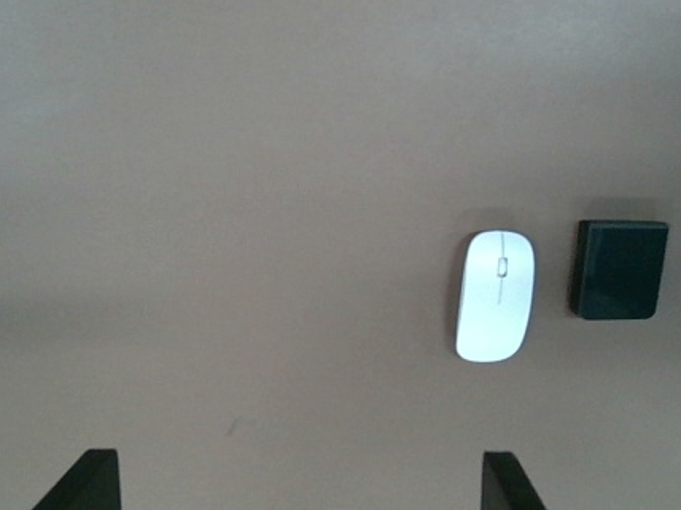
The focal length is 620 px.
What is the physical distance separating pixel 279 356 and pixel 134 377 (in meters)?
0.117

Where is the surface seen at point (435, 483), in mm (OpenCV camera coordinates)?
(86, 207, 557)

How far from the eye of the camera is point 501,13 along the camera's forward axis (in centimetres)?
46.6

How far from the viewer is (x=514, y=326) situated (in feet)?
1.652

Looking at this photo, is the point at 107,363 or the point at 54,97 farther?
the point at 107,363

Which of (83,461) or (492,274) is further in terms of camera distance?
(492,274)

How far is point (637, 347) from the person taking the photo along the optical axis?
550 mm

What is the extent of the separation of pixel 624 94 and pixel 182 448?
0.465 meters

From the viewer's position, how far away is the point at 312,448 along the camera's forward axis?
532 mm

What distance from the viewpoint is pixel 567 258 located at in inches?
20.49

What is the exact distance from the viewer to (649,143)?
506 millimetres

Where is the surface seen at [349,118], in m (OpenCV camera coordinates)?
(0.007, -0.104, 0.469)

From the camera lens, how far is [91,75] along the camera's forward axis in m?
0.439

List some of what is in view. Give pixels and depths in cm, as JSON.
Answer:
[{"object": "mouse", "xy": [495, 294], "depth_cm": 49.3}, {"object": "phone", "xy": [618, 272], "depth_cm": 51.7}]

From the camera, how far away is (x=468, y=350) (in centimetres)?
50.9

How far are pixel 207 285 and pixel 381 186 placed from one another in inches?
6.18

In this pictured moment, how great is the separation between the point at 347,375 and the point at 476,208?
0.574ft
